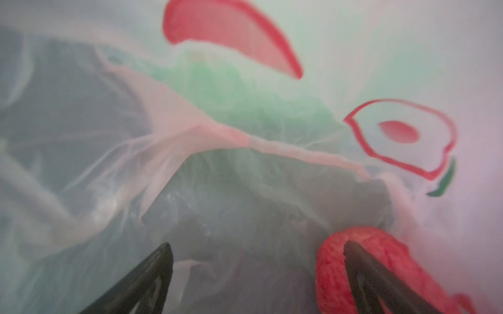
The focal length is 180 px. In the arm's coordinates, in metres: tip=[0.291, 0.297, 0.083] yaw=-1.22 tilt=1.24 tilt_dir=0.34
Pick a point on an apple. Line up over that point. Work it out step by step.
Apple: at (330, 261)
Going straight down, the gripper lands at: (248, 286)
Gap right in the image ~ 0.060 m
Gap up in the image ~ 0.011 m
Image right, in the arm's axes = (cos(yaw), sin(yaw)) = (cos(-1.22), sin(-1.22)) = (0.344, -0.939)
Image up, in the arm's axes = (-sin(yaw), cos(yaw)) = (0.939, 0.344)
Move = gap right * image right + gap up * image up = 0.060 * (0.344, -0.939) + 0.011 * (0.939, 0.344) = (0.031, -0.053) m
Goal = tip + move = (0.291, 0.297) + (0.031, -0.053) = (0.322, 0.244) m
Distance to move = sqrt(0.031**2 + (-0.053)**2) = 0.061 m
Lined up before moving (within 0.02 m)? 0.061 >= 0.02, so no
